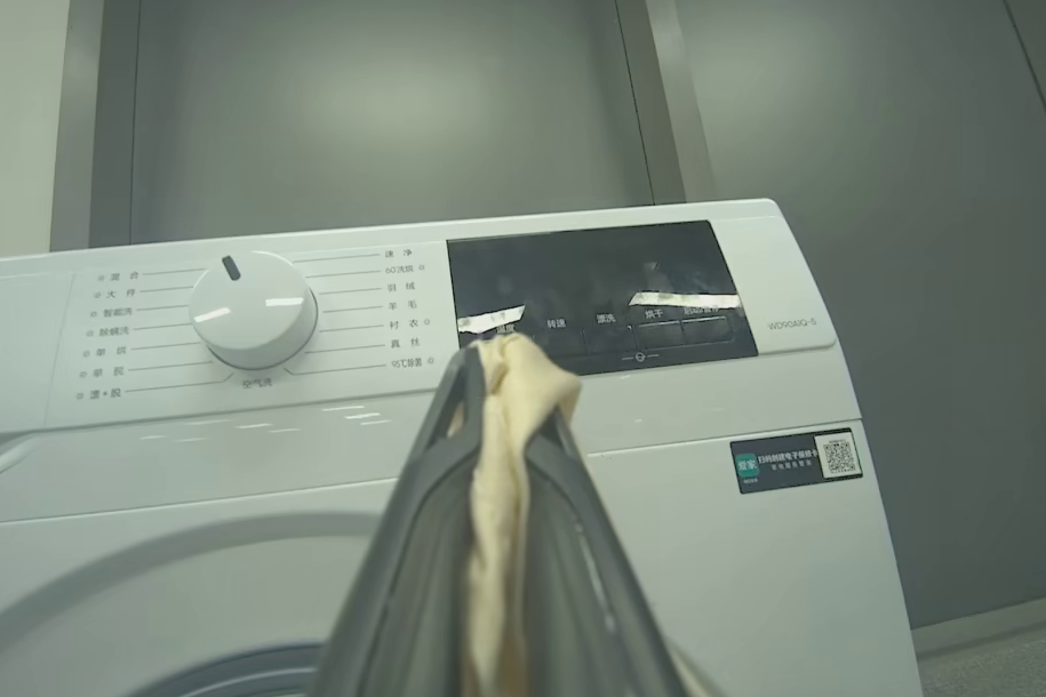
Input: how wide the control panel is?
(1) 0.03 m (2) 0.14 m (3) 0.07 m (4) 0.27 m
Output: 3
Input: What's the physical length of the control panel?
(1) 0.13 m (2) 0.24 m
Output: 1
